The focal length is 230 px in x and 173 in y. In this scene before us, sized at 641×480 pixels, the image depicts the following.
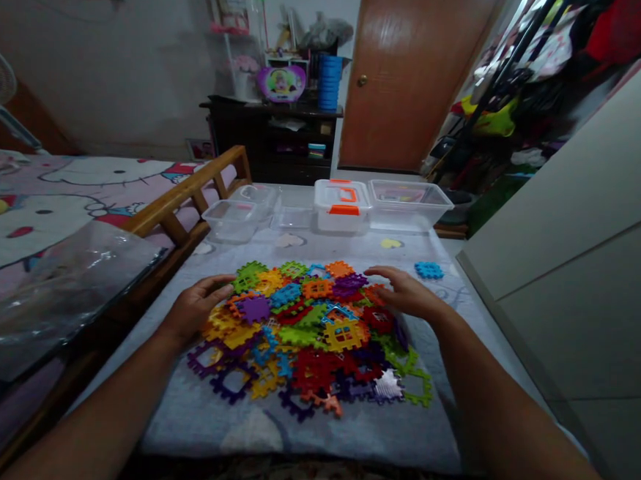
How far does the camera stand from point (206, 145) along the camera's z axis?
2.25m

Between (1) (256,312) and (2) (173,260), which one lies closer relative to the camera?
(1) (256,312)

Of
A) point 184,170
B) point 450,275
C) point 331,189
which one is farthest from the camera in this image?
point 184,170

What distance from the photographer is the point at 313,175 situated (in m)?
1.82

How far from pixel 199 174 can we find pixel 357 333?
0.69 m

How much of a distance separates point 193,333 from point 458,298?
482 mm

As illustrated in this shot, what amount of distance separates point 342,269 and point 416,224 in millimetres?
320

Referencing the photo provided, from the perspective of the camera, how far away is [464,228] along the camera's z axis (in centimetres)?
151.5

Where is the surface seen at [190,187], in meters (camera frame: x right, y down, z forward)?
(-0.355, -0.194, 0.628)

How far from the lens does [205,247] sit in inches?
21.26

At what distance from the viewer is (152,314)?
0.39 meters

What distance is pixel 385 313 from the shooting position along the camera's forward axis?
406 millimetres

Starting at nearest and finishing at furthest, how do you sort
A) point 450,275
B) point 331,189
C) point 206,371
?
point 206,371, point 450,275, point 331,189

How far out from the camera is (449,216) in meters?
1.60

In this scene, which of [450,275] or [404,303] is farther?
[450,275]

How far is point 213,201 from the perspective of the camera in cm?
79.4

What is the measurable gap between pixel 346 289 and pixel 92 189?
3.522 ft

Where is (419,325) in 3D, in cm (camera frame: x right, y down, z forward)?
(17.6, 20.1, 40.3)

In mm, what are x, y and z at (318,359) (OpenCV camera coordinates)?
(-2, 215, 311)

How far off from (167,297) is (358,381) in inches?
14.52

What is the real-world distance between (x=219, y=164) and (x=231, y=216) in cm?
31.6

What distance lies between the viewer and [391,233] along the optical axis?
62.1 centimetres

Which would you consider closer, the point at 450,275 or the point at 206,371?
the point at 206,371
